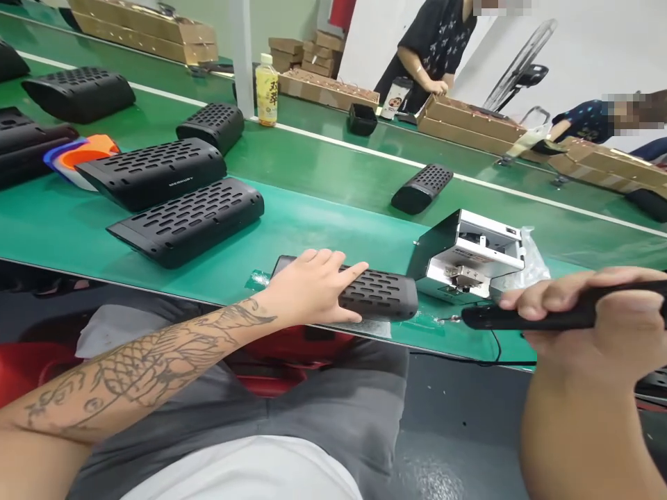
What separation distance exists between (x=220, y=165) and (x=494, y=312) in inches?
22.95

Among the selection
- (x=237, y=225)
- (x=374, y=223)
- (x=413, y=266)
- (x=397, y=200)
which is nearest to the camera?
(x=237, y=225)

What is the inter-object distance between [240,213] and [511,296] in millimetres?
406

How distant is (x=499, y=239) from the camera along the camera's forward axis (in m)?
0.419

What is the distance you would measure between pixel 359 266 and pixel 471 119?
45.45 inches

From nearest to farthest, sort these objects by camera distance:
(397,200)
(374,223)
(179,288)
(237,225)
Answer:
(179,288) → (237,225) → (374,223) → (397,200)

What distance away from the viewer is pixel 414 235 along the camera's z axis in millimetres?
555

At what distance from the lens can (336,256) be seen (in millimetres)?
307

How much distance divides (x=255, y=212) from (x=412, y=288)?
0.345 metres

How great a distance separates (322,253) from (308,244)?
17.0cm

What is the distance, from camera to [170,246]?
0.996ft

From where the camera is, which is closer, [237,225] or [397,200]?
[237,225]

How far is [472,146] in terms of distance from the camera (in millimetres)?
1059

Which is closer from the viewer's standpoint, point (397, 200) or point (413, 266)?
point (413, 266)

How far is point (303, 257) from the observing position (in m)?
0.294

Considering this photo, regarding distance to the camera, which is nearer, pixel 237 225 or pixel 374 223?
pixel 237 225

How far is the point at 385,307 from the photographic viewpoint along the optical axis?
313mm

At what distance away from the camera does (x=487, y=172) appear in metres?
1.293

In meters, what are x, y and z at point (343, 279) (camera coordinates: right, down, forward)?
(0.013, 0.052, 0.287)

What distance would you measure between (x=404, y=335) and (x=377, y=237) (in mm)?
279

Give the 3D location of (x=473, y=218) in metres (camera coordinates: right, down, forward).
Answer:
(0.262, -0.078, 0.410)

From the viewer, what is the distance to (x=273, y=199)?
0.504m

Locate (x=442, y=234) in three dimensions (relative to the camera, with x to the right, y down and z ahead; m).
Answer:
(0.276, -0.051, 0.553)
